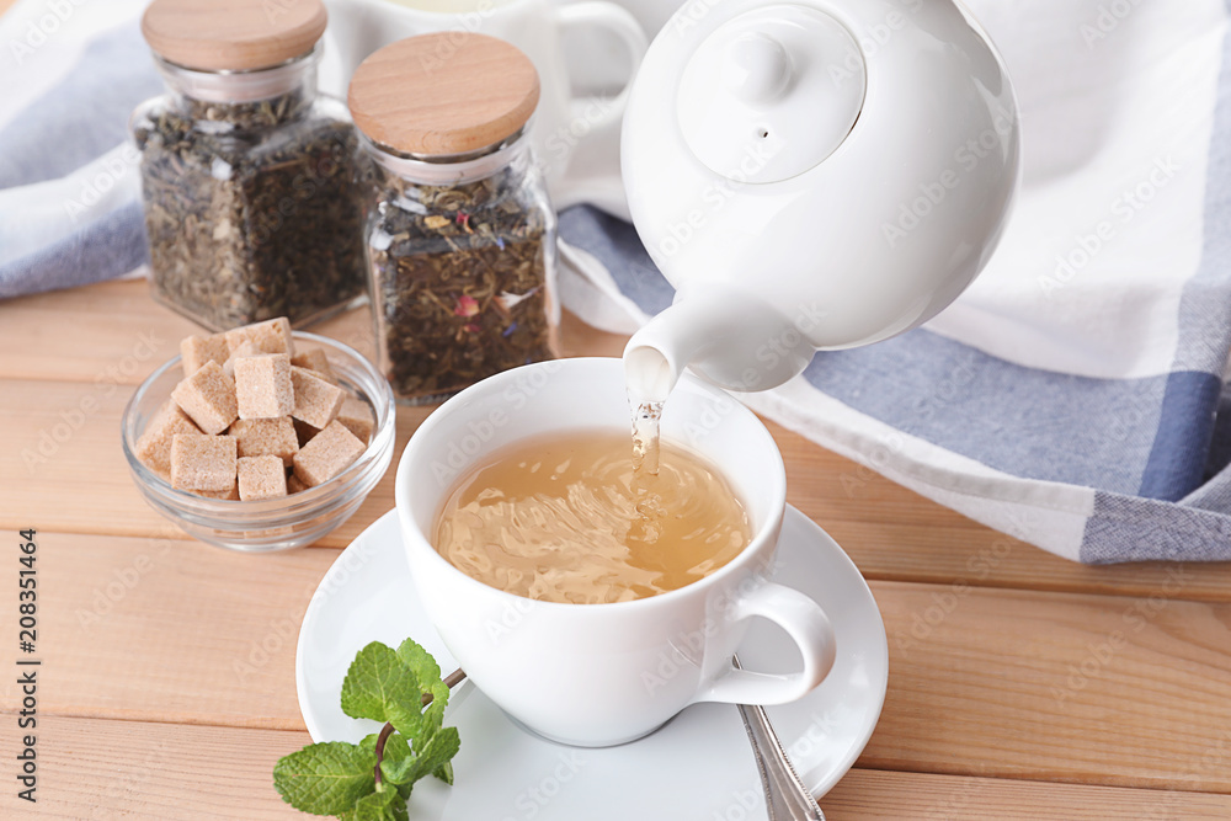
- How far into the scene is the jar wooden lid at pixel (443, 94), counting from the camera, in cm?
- 52.6 centimeters
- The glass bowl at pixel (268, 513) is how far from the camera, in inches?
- 19.5 inches
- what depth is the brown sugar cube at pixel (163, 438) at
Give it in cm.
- 50.3 centimeters
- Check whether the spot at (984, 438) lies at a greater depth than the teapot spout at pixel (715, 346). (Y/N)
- Y
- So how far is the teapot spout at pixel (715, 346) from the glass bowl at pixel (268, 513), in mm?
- 148 millimeters
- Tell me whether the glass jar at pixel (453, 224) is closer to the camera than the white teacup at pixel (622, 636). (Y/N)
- N
